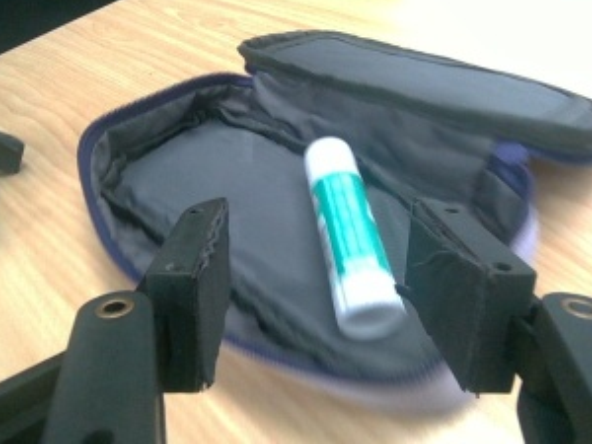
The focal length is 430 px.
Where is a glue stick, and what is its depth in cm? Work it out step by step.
Pixel: (346, 235)
Edge pixels: (321, 245), (379, 231)
Size in the image = sqrt((379 - 321)^2 + (245 - 231)^2) = 60 px
True size ≈ 2.5 cm
Depth = focal length * true size / size in the image = 430 * 2.5 / 60 = 17.9 cm
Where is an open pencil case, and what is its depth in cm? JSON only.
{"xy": [162, 168], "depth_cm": 24.8}
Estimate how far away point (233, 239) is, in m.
0.207
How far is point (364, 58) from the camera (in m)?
0.281
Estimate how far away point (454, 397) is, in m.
0.154
